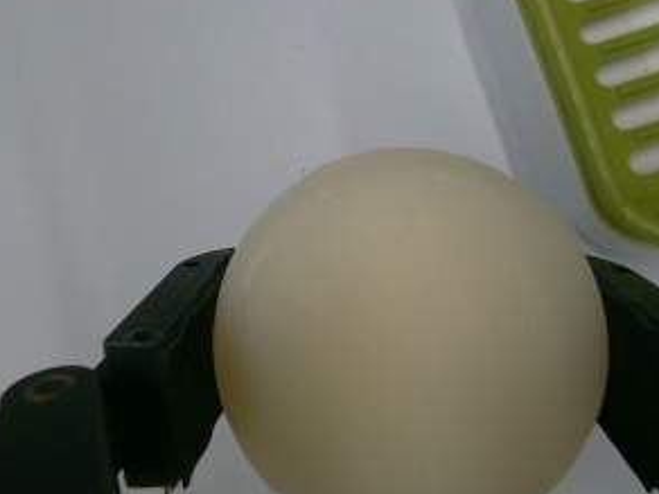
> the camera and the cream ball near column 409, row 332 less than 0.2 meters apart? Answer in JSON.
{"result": true}
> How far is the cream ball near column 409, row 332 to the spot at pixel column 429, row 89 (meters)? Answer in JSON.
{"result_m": 0.144}
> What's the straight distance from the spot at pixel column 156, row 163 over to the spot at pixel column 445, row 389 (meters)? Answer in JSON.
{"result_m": 0.167}
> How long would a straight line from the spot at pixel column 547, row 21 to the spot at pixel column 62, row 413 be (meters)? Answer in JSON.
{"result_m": 0.165}
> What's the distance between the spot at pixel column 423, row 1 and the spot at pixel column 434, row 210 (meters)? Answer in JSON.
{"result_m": 0.155}
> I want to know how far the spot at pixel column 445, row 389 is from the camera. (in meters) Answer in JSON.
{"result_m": 0.069}
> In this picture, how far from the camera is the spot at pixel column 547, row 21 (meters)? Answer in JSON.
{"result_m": 0.152}
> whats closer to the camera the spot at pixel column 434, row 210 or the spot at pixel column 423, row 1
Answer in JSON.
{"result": "spot at pixel column 434, row 210"}
